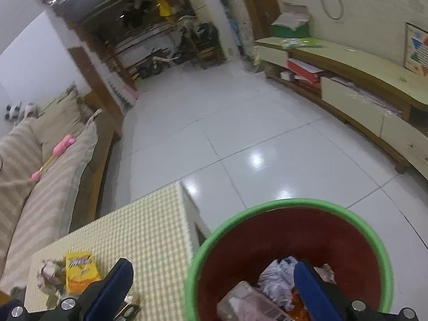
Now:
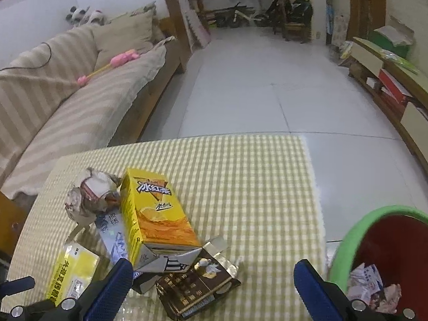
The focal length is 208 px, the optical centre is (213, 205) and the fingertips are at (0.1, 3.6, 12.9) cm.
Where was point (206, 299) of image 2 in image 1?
out of view
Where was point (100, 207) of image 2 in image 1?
[57, 281]
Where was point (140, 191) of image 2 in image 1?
[71, 266]
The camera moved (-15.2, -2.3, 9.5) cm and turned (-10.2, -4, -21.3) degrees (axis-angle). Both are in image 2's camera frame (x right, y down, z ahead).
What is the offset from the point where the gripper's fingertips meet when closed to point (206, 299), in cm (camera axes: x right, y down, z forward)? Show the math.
Match in image 1: out of view, so can't triangulate
Depth ≈ 17.3 cm
Right of the camera ≈ -0.6 cm
Down from the camera ≈ 8.4 cm
Offset = (right, down, depth) - fingertips = (-0.6, 8.4, 17.3) - (0.1, 3.6, 12.9) = (-0.7, 4.8, 4.4) cm
Between the fingers? no
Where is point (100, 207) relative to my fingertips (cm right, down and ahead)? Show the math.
Match in image 1: (57, 281)
Lens distortion: too large to triangulate
Depth ≈ 19.5 cm
Right of the camera ≈ -11.8 cm
Down from the camera ≈ 0.2 cm
Offset = (right, down, depth) - fingertips = (-11.8, 0.2, 19.5) - (0.1, 3.6, 12.9) = (-11.9, -3.4, 6.6) cm
Between the fingers? no
